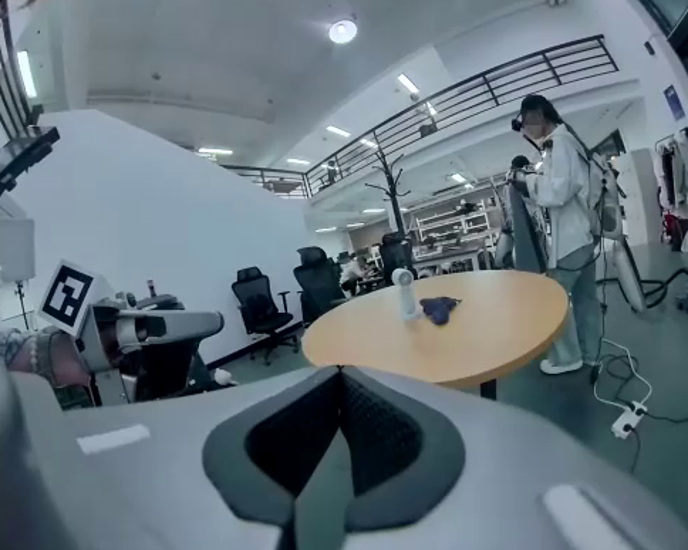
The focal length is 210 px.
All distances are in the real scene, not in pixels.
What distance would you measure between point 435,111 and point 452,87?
61.1 cm

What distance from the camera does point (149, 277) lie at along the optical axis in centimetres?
174.2

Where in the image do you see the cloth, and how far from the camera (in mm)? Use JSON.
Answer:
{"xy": [438, 309], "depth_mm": 605}

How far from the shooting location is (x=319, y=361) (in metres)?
0.557

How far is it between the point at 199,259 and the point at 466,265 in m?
3.462

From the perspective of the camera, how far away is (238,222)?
105.95 inches

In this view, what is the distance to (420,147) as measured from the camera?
3.346m

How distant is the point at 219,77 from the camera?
3.110 meters

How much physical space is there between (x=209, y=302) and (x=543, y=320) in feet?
9.079

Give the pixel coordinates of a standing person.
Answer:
(562, 219)

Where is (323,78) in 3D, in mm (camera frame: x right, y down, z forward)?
(-480, -4404, 3733)

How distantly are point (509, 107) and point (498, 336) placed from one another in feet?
12.620

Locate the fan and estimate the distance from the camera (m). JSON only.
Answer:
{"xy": [404, 293], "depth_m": 0.663}

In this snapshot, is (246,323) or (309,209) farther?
(309,209)

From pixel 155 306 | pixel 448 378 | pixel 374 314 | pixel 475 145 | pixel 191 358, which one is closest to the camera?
pixel 191 358

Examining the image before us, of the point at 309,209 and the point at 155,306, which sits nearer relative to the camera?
the point at 155,306

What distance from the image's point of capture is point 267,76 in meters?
3.446

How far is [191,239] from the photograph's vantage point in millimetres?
2165

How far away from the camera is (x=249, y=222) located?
283.2cm

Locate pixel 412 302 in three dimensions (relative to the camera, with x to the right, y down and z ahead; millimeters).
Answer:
(222, 89, 673)
